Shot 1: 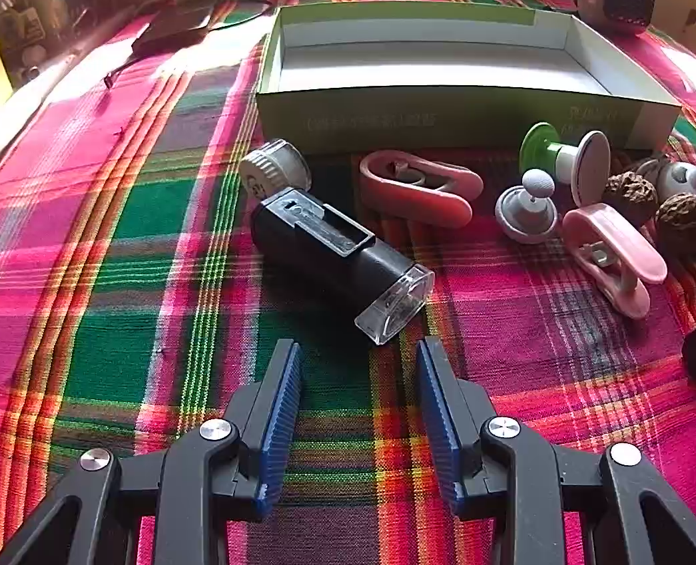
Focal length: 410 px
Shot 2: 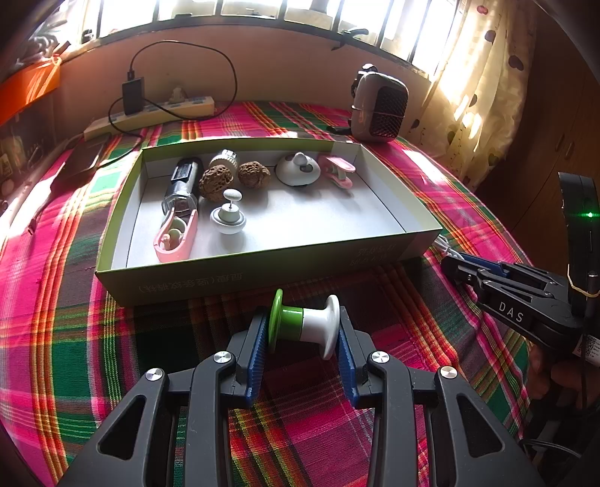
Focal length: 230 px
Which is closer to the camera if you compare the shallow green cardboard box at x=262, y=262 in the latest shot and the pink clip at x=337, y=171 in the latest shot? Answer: The shallow green cardboard box
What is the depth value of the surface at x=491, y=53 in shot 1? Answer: 0.263 metres
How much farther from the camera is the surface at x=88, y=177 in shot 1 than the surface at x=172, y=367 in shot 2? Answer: 0.097 metres
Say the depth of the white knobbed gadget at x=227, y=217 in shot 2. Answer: 0.151 metres
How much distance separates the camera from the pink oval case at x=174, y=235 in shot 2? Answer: 0.136 metres
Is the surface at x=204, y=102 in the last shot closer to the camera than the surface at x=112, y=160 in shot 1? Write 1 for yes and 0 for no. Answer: 0
